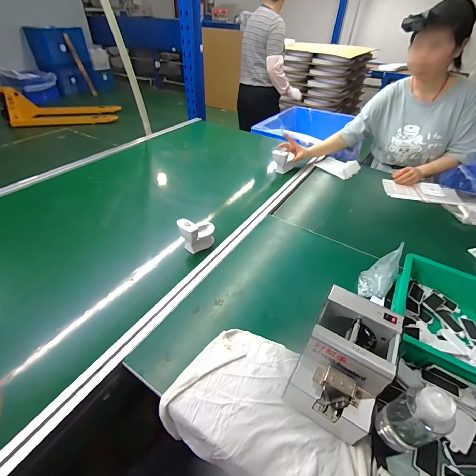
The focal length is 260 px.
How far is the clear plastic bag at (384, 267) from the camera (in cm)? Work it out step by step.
Edge pixels: (403, 242), (375, 297)
True size ≈ 15.4 cm
Size in the image = √((403 − 375)² + (297 − 242)²) = 62 px
Depth = focal length × true size / size in the image = 260 × 15.4 / 62 = 64.6 cm
